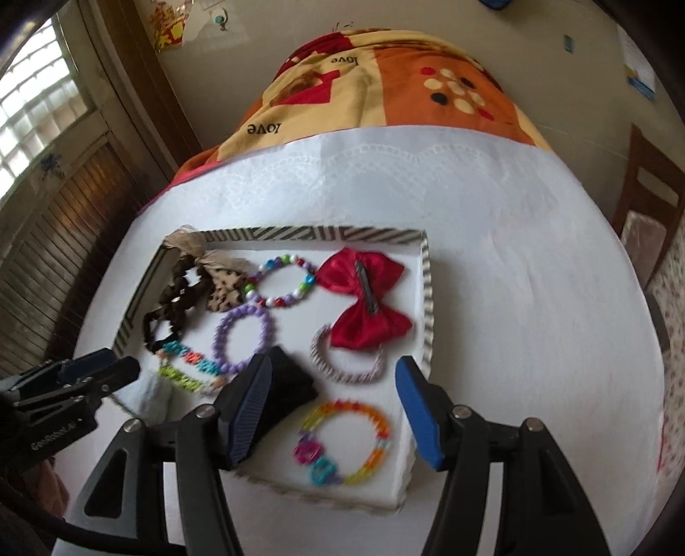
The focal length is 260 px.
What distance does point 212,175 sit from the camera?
346 mm

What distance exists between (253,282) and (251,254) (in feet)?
0.143

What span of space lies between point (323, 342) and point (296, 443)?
0.090 m

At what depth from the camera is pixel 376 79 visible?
1.087 ft

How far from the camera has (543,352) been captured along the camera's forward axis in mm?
174

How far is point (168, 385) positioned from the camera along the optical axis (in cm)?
21.2

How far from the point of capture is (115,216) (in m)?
0.462

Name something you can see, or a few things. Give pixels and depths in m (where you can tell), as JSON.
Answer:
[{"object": "pink-and-white braided band", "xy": [346, 376]}, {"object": "metal clip", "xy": [368, 299], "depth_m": 0.214}, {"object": "translucent rainbow bead bracelet", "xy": [346, 445]}]

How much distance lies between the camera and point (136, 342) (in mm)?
261

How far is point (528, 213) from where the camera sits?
236mm

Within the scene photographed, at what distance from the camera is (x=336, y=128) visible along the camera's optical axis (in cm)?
29.7

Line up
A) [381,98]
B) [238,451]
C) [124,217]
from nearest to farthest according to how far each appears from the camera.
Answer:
[238,451] → [381,98] → [124,217]

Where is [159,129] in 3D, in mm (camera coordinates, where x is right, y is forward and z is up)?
(-465, 497, 443)

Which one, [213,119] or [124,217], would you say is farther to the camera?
[213,119]

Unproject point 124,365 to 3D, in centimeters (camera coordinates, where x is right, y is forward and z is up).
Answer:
(-14.4, 13.7, -5.1)

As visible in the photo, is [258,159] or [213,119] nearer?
[258,159]

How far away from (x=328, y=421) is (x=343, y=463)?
0.036m

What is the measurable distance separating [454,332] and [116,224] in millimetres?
712
